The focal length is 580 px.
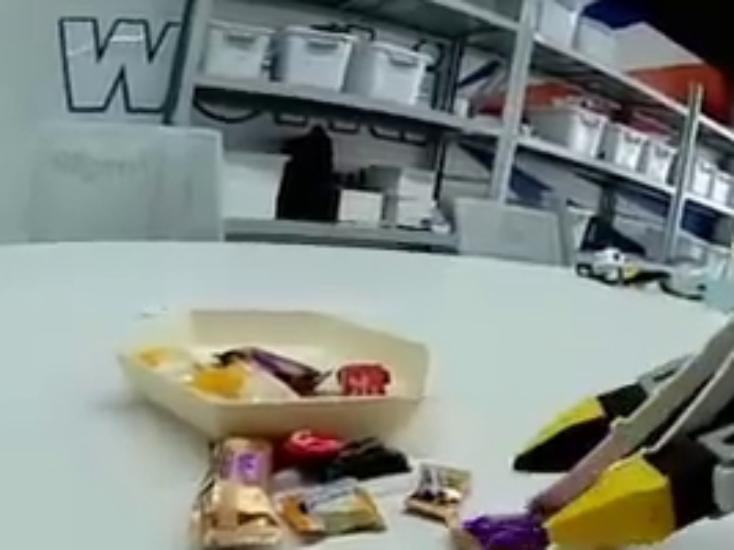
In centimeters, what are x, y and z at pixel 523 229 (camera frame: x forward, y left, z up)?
(169.2, -46.1, 14.4)

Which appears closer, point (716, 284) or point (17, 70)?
point (716, 284)

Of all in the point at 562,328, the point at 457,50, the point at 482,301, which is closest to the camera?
the point at 562,328

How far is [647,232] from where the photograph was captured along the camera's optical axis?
392.1cm

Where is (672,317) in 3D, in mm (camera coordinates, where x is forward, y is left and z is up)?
(1001, -579, -64)

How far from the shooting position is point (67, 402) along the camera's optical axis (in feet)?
1.076

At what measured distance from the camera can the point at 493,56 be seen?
10.788 ft

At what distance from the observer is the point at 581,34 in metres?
3.014

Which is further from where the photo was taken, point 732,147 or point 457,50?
point 732,147

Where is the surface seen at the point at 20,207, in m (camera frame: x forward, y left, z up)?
(2.327, 1.594, 0.386)

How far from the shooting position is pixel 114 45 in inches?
95.68

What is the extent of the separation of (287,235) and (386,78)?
2.654ft

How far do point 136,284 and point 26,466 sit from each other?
1.565 feet

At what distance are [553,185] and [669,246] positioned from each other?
1020mm

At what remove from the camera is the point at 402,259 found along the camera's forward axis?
122.9 centimetres

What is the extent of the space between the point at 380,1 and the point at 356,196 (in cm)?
98.6

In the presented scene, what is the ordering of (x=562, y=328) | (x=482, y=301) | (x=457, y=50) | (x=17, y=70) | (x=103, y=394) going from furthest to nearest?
(x=457, y=50) → (x=17, y=70) → (x=482, y=301) → (x=562, y=328) → (x=103, y=394)

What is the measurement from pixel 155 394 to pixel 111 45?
265.6 cm

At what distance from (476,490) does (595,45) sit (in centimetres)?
341.0

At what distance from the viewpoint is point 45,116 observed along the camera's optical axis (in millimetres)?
2329

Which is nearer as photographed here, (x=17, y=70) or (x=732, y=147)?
(x=17, y=70)

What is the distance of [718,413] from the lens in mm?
200

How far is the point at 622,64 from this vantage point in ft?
12.248
